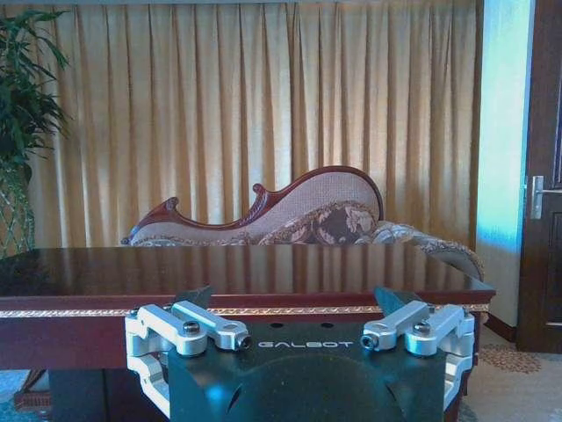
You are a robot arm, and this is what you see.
Which of these is closer to the viewer: point (115, 396) or point (434, 33)? point (115, 396)
Measure the straight-line distance from point (363, 93) to point (115, 396). 2.6 m
Pick the nearer of point (363, 93) and point (51, 280). point (51, 280)
